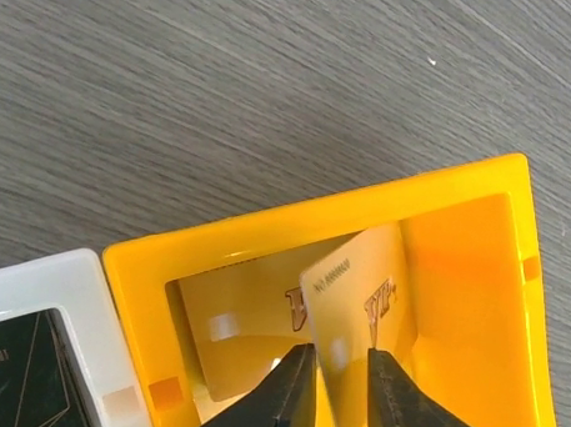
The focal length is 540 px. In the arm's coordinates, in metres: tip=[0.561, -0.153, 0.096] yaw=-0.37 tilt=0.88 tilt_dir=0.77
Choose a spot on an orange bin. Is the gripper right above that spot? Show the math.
Orange bin: pixel (490, 274)
Where the gripper would land: (337, 361)
Error right in the picture ≈ 0.058 m
Error up in the picture ≈ 0.022 m
Picture right, in the arm's axes = (cos(yaw), sin(yaw)) = (cos(-0.37), sin(-0.37)) = (0.932, -0.362)
Picture up, in the arm's axes = (-sin(yaw), cos(yaw)) = (0.362, 0.932)
Move = error right × picture right + error up × picture up = 0.058 × (0.932, -0.362) + 0.022 × (0.362, 0.932) = (0.062, 0.000) m
Goal = tip + move = (0.561, -0.153) + (0.062, 0.000) = (0.623, -0.153) m
Length of the move = √(0.062² + 0.000²) = 0.062 m
Lined up (within 0.02 m)? 0.062 ≥ 0.02, so no
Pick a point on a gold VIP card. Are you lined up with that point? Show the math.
Gold VIP card: pixel (354, 284)
Where the gripper would land: (337, 361)
Error right in the picture ≈ 0.008 m
Error up in the picture ≈ 0.020 m
Picture right, in the arm's axes = (cos(yaw), sin(yaw)) = (cos(-0.37), sin(-0.37)) = (0.932, -0.362)
Picture up, in the arm's axes = (-sin(yaw), cos(yaw)) = (0.362, 0.932)
Move = error right × picture right + error up × picture up = 0.008 × (0.932, -0.362) + 0.020 × (0.362, 0.932) = (0.015, 0.016) m
Goal = tip + move = (0.561, -0.153) + (0.015, 0.016) = (0.576, -0.137) m
Length of the move = √(0.015² + 0.016²) = 0.022 m
Lined up (within 0.02 m)? 0.022 ≥ 0.02, so no
